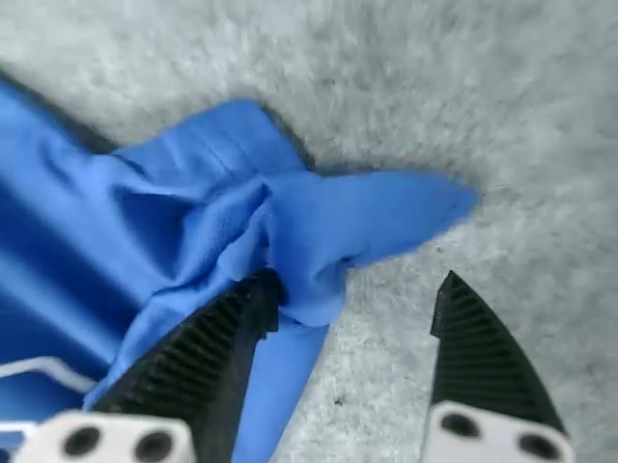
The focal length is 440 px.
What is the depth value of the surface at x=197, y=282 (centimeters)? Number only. 14.0
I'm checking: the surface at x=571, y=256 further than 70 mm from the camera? yes
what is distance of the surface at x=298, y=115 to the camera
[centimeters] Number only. 12.3
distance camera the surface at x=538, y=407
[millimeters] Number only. 79
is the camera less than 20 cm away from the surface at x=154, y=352 yes
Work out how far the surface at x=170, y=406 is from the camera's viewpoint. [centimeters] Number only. 8.4
